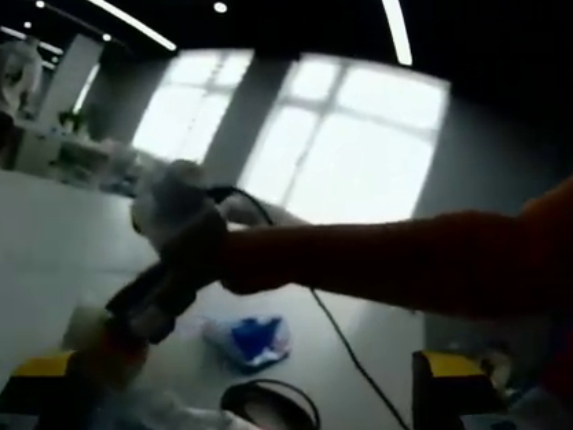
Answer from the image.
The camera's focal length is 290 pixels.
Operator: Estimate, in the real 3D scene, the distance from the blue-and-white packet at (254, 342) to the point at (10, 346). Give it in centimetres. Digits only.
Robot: 32.9
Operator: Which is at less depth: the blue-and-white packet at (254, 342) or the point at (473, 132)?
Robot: blue-and-white packet at (254, 342)
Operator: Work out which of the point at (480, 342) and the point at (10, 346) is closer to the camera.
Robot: point at (10, 346)
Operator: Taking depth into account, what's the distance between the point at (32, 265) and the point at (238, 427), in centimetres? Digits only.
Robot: 36.8
